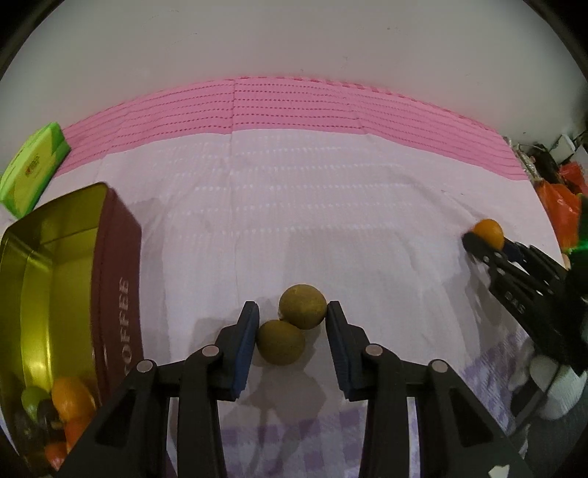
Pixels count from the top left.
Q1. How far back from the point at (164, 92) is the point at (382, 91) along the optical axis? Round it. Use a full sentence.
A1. The front-to-back separation from the point at (164, 92) back to the point at (382, 91) is 2 inches.

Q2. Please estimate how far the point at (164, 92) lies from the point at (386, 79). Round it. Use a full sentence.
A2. The real-world distance between the point at (164, 92) and the point at (386, 79) is approximately 14 inches.

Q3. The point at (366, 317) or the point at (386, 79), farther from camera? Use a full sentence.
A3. Given the point at (366, 317) and the point at (386, 79), the farther one from the lens is the point at (386, 79).

